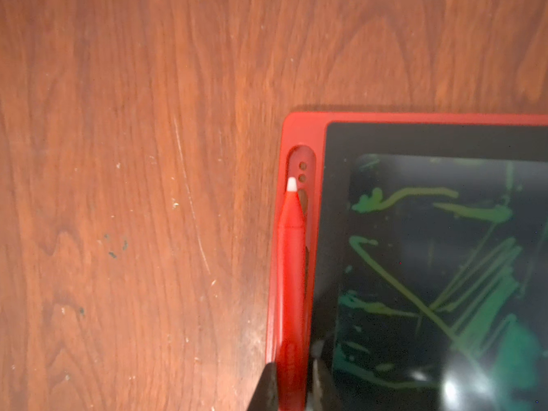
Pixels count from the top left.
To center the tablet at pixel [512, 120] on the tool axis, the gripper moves 6.1 cm to the right and 7.8 cm up.
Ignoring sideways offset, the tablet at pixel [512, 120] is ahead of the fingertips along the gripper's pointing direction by 2.0 cm.
